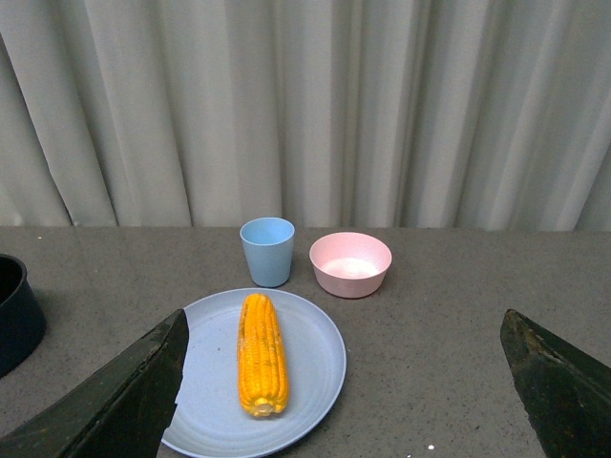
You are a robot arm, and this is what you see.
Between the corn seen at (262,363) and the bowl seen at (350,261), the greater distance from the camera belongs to the bowl.
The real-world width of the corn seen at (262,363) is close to 4.8 cm.
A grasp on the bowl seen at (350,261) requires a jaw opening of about 11.2 cm.
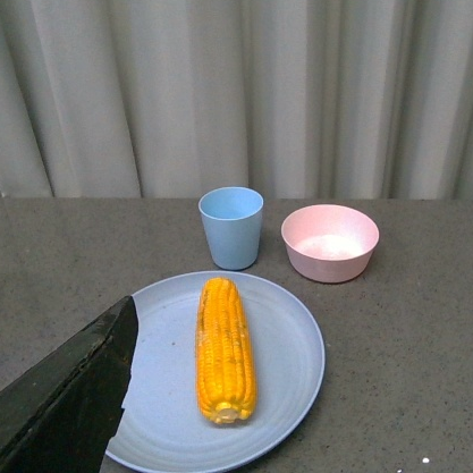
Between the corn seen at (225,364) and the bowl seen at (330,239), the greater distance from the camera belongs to the bowl.
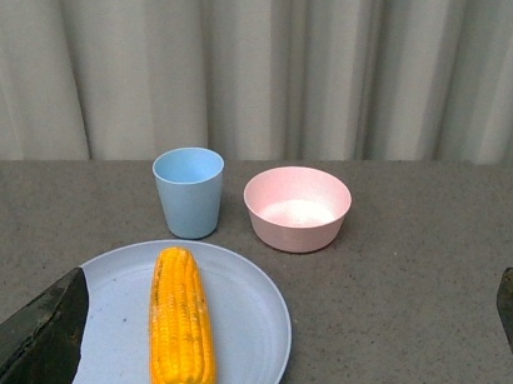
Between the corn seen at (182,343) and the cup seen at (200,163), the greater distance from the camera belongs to the cup.
